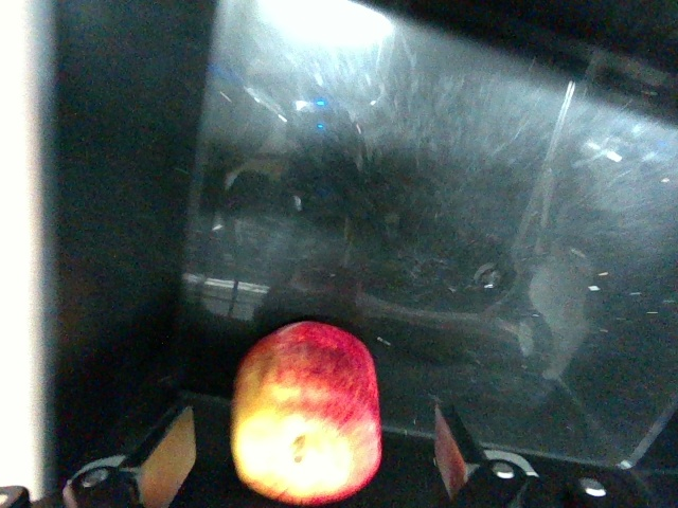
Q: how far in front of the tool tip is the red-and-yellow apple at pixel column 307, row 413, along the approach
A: Still 0.5 cm.
